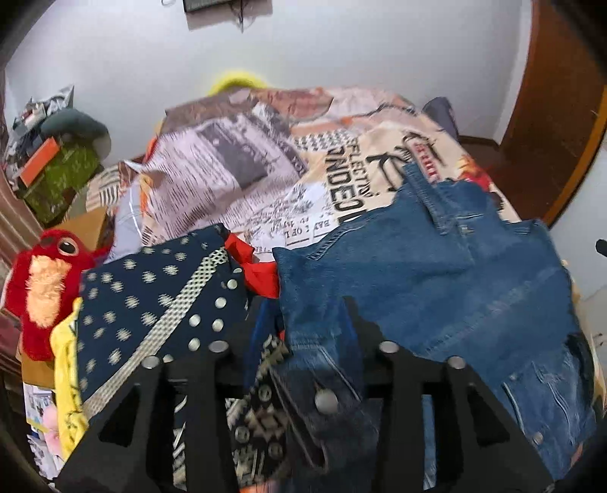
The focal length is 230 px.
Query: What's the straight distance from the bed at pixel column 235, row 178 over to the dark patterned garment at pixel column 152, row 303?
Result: 10in.
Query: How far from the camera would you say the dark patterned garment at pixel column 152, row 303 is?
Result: 6in.
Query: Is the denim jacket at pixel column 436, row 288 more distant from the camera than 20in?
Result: No.
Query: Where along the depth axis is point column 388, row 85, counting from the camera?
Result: 43in.
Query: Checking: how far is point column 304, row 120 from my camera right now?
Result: 19in.
